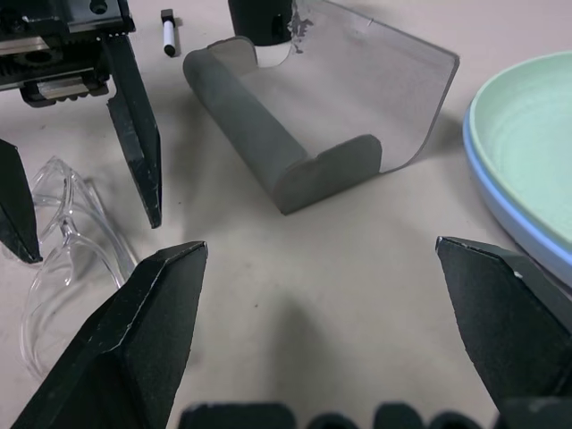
Guess how far the blue plate at (500, 220) is from the lens.
14.5 cm
How far does the camera sit from the grey case at (313, 99)?
22.8 cm
How far into the scene is pixel (24, 349), counting from the camera?
12.9 cm
Identify the one closer to the camera: pixel (231, 368) or pixel (76, 221).
pixel (231, 368)
